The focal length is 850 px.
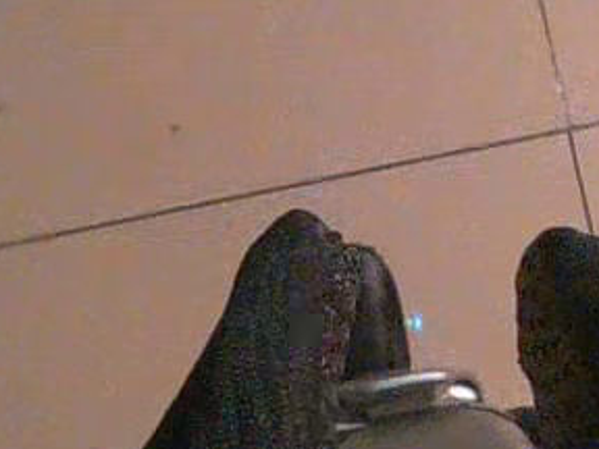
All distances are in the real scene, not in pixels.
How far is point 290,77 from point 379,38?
7.3 cm

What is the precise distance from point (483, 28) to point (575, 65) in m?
0.08

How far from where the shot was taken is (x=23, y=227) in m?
0.64

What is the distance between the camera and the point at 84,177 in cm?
63.5

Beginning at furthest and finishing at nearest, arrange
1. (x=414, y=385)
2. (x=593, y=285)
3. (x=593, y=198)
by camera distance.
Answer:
1. (x=593, y=198)
2. (x=414, y=385)
3. (x=593, y=285)

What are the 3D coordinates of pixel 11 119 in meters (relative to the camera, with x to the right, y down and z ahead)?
(-0.213, -0.078, 0.640)

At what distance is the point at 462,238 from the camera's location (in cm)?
62.2

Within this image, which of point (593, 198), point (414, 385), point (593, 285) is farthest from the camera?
point (593, 198)

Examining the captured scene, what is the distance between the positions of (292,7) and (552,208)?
247 mm

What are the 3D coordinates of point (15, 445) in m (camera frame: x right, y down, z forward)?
(-0.207, 0.162, 0.631)

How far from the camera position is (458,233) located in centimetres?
62.2

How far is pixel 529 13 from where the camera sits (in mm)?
616

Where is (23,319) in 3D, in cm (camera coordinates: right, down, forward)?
(-20.1, 7.0, 63.1)

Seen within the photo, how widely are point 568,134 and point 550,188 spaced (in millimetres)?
43

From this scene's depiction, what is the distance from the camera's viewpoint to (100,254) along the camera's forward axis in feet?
2.06

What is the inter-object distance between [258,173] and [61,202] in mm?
148

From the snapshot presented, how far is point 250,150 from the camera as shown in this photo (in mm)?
627

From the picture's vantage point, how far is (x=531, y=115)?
614 mm

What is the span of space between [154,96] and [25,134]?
9.9 centimetres

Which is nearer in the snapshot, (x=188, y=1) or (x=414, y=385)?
(x=414, y=385)

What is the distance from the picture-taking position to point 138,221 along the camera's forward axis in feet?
2.06

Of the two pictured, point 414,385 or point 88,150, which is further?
point 88,150

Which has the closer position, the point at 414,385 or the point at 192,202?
the point at 414,385
